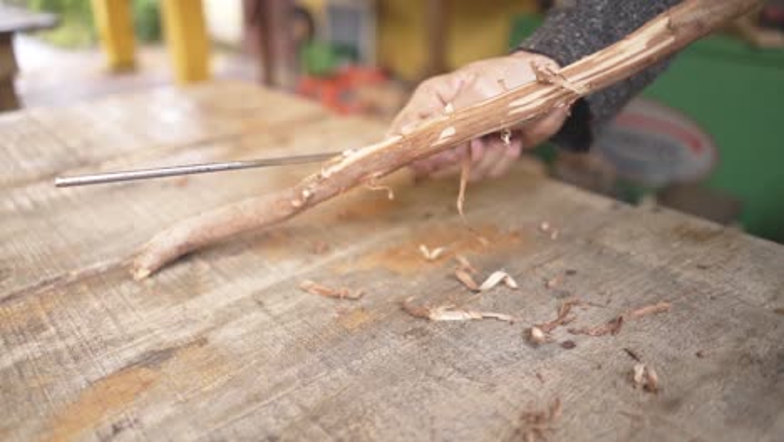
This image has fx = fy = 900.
length of the curled wood shaving @ 451,313 (centimetres) = 6.0
lens-to-metal blade @ 186,169 distance (centimetres) = 52.1
the curled wood shaving @ 451,313 measured width (centimetres) = 0.8
